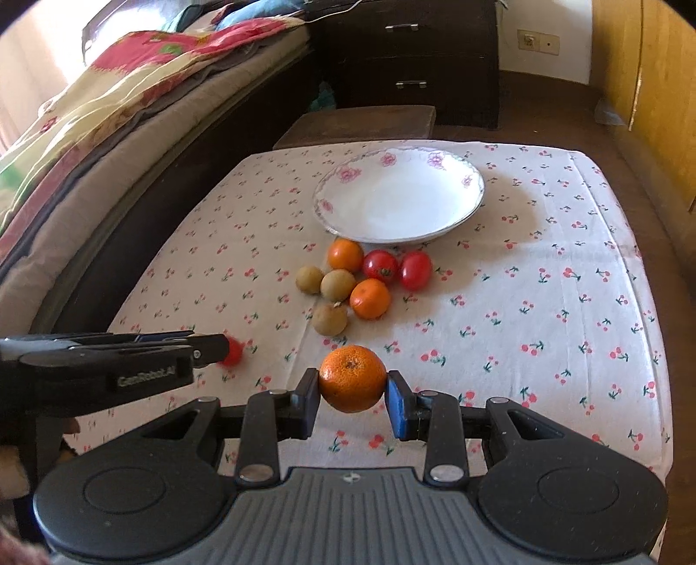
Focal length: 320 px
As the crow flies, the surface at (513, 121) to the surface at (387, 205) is 93.1 centimeters.
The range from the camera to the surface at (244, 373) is 26.2 centimeters.
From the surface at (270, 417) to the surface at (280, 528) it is 4.0 centimeters.
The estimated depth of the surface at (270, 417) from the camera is 8.0 centimeters.
